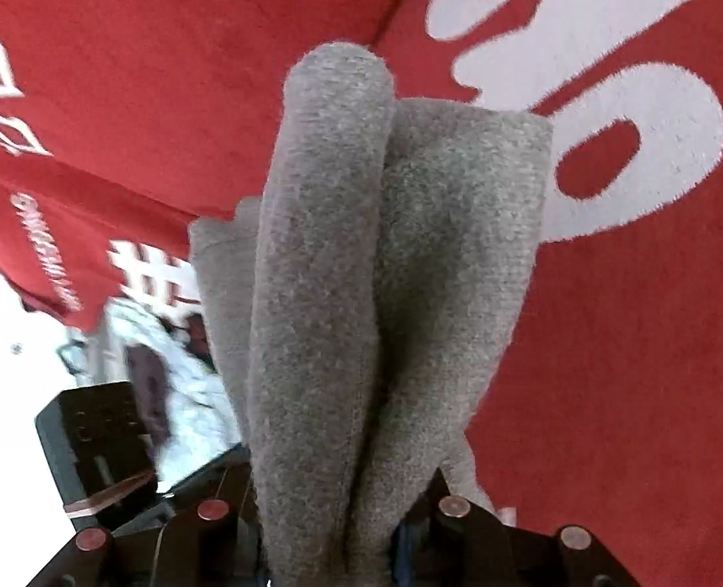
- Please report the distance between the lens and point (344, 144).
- 6.5 centimetres
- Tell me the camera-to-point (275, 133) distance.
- 34.6 centimetres
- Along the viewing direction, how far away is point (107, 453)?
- 17.6 centimetres
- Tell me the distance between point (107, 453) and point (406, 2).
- 34.5 centimetres
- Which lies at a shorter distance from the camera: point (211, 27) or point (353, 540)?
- point (353, 540)
